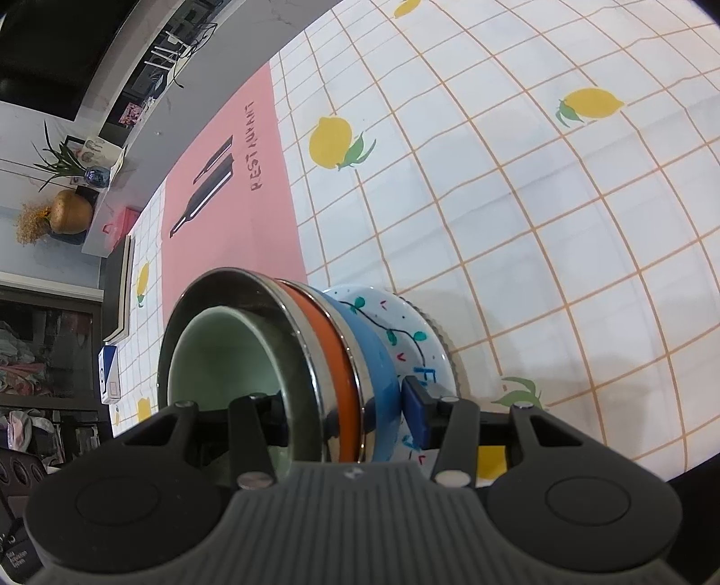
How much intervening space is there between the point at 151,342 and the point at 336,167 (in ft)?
1.345

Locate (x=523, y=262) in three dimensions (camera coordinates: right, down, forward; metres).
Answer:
(0.099, -0.024, 0.179)

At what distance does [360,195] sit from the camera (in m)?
0.257

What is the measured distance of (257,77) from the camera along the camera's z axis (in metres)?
0.404

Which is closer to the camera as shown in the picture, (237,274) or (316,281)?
(237,274)

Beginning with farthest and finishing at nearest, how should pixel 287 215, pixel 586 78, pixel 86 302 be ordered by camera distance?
1. pixel 86 302
2. pixel 287 215
3. pixel 586 78

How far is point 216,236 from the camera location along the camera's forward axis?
0.379 metres

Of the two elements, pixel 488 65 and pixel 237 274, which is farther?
pixel 488 65

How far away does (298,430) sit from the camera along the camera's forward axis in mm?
98

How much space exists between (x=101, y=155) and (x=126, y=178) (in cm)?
28.0

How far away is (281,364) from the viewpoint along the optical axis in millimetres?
105

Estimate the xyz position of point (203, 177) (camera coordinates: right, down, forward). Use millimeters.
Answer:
(-220, -182, 433)

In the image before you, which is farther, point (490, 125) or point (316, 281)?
point (316, 281)

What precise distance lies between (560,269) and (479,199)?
0.226 feet

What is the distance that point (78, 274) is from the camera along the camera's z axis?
2.034m

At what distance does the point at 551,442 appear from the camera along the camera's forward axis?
7.2 cm

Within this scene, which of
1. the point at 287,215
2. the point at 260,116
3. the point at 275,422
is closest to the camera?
the point at 275,422

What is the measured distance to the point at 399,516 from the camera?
46mm

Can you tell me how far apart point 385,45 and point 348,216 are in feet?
0.629

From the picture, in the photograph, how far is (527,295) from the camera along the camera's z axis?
6.93 inches

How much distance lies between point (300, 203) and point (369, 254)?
9.6 centimetres

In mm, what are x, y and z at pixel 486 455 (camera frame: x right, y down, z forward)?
(70, 81, 157)

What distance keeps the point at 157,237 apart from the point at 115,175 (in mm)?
1532
